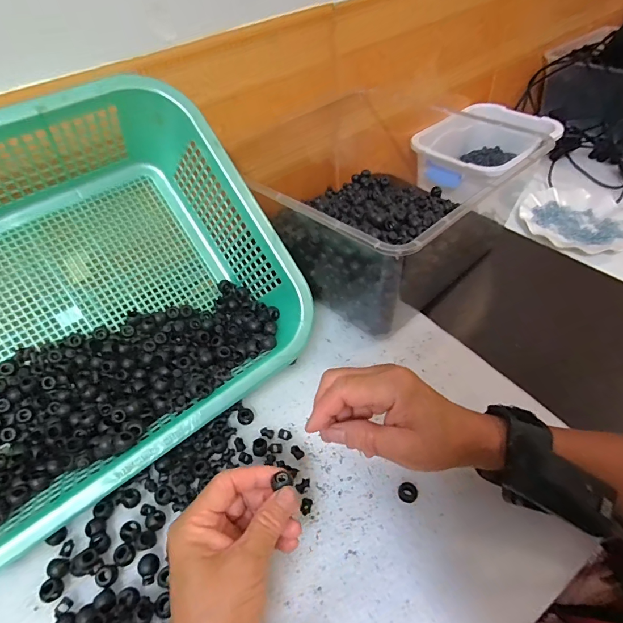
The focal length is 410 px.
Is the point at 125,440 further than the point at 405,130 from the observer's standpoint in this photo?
No

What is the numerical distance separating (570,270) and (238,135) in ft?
1.56

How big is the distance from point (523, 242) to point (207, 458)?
506mm

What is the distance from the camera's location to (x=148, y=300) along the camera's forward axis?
44.0cm

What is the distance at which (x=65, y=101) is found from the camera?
1.139ft

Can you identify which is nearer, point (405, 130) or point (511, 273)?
point (511, 273)

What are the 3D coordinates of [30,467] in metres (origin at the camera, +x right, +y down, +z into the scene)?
(-0.250, 0.139, 0.361)

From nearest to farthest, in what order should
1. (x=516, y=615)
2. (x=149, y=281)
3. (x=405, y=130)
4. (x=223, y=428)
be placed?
(x=516, y=615)
(x=223, y=428)
(x=149, y=281)
(x=405, y=130)

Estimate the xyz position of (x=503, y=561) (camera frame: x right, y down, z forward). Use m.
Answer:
(0.144, 0.187, 0.304)

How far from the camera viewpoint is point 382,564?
30.7cm

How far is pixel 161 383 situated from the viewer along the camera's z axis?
0.39 metres

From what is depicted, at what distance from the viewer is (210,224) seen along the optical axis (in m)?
0.45

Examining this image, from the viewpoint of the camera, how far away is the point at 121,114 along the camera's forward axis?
409mm

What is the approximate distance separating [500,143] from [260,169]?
60.0cm

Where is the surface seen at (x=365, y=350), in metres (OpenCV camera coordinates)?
(0.059, 0.043, 0.445)

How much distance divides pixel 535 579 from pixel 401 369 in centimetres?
18.4

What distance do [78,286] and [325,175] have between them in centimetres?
42.5

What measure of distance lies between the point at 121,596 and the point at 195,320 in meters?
0.24

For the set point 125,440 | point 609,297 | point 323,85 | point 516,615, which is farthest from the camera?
point 323,85

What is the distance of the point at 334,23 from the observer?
1.763 feet

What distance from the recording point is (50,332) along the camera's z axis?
15.73 inches

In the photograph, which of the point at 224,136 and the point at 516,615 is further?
the point at 224,136

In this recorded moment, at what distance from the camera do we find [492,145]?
913 mm
